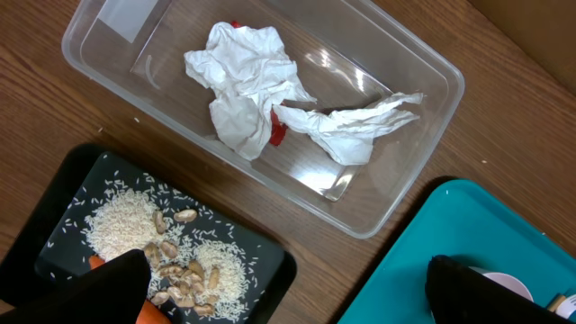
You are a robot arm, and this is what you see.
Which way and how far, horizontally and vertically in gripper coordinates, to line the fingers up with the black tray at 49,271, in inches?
left by 10.8 in, down by 7.2 in
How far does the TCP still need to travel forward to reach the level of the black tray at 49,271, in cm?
~17.1 cm
